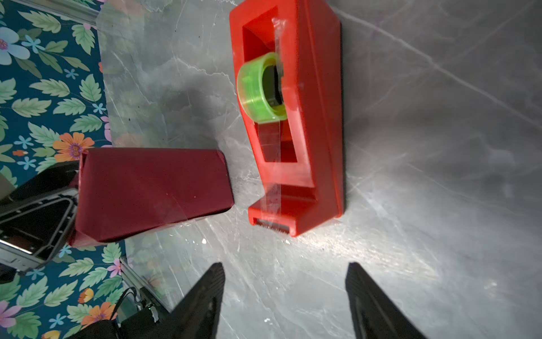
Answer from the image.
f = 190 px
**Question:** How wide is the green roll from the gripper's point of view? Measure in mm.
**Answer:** Something like 25 millimeters.

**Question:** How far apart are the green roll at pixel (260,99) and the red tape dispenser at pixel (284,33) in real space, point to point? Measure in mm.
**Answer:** I'd say 37 millimeters.

